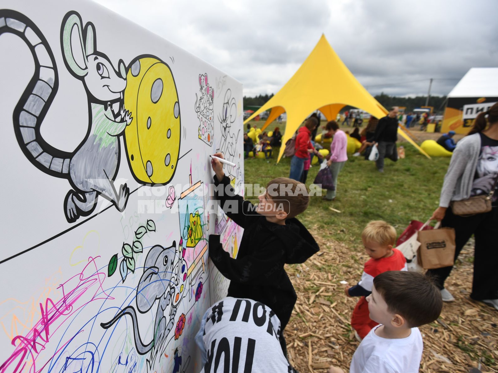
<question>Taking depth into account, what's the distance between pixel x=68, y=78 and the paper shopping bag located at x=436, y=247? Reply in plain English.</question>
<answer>Close to 2.20 m.</answer>
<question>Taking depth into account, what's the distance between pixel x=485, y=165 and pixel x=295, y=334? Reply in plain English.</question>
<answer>Close to 1.43 m.</answer>
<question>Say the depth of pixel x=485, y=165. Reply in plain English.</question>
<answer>Looks like 1.82 m.</answer>
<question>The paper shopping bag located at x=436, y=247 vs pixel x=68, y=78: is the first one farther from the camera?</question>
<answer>Yes.</answer>
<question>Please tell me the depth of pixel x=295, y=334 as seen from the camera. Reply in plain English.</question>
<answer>Roughly 2.07 m from the viewpoint.</answer>
